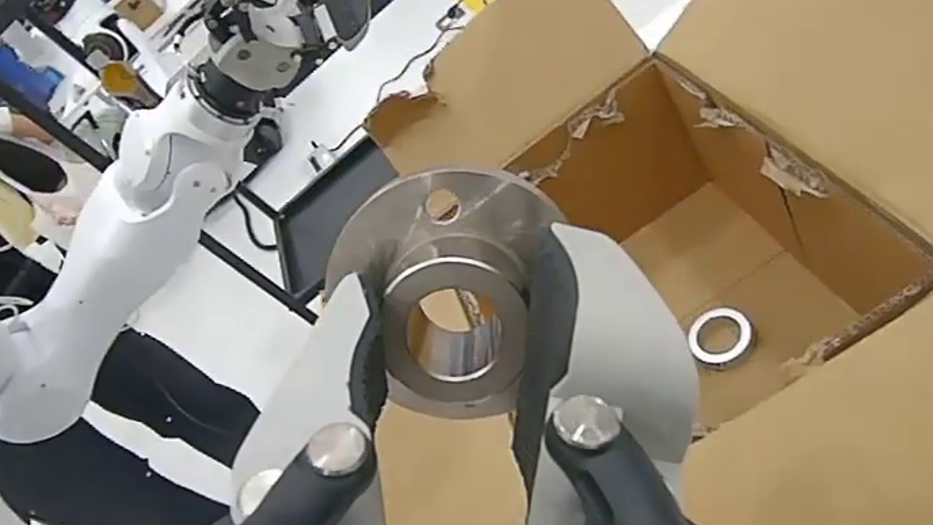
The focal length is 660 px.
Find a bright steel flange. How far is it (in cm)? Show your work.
Position in the image: (445, 246)
Opposite edges: (403, 404), (464, 170)
Size in pixels = √((464 − 403)² + (404 − 170)²) = 242 px
True size ≈ 4.8 cm
Distance = focal length × true size / size in pixels = 660 × 4.8 / 242 = 13.1 cm
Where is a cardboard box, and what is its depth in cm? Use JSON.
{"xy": [849, 121], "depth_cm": 38.2}
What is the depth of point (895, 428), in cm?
28.3
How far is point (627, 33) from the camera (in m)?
0.517
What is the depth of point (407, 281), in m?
0.122
